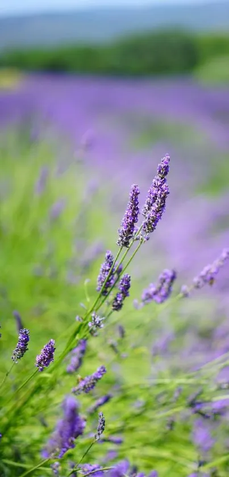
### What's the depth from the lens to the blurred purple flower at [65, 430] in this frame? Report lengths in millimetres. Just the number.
535

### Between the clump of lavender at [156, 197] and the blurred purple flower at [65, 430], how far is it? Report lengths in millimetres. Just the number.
212

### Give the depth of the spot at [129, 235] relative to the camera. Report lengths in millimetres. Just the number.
621

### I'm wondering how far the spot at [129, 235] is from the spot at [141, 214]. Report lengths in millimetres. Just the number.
27

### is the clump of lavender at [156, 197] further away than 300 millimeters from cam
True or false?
True.

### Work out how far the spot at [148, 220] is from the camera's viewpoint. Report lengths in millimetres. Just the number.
619

